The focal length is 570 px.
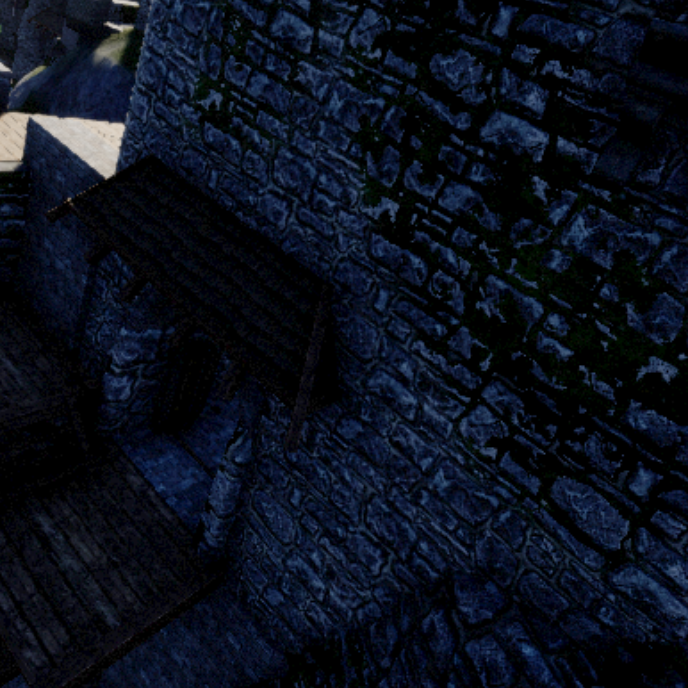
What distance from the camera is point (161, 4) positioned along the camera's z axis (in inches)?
340

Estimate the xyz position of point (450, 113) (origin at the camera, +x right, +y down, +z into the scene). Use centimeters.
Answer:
(121, -263, 613)

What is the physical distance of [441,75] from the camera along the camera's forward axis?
6.08 metres

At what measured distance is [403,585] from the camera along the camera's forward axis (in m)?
8.09

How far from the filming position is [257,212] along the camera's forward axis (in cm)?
830

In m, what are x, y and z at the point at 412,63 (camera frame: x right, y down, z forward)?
(0.81, -3.29, 6.26)

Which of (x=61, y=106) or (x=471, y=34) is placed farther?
(x=61, y=106)

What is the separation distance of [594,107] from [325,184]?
3.51m

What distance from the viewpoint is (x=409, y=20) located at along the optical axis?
20.2ft

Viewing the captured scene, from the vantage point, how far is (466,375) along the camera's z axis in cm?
678

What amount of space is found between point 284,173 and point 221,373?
23.1 feet

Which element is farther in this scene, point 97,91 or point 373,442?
point 97,91

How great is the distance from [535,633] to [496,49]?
6.47 m

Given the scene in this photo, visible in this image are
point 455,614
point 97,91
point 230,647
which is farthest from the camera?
point 97,91

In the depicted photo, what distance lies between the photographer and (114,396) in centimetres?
1131

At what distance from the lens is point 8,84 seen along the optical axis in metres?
13.6

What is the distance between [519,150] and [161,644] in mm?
11237

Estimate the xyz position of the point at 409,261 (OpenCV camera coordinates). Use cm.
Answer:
(81, -104, 690)

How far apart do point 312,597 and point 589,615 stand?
4236 millimetres

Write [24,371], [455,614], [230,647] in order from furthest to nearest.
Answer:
[24,371], [230,647], [455,614]

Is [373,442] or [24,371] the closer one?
[373,442]

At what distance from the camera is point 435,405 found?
7136mm

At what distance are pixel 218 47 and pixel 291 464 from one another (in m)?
6.32
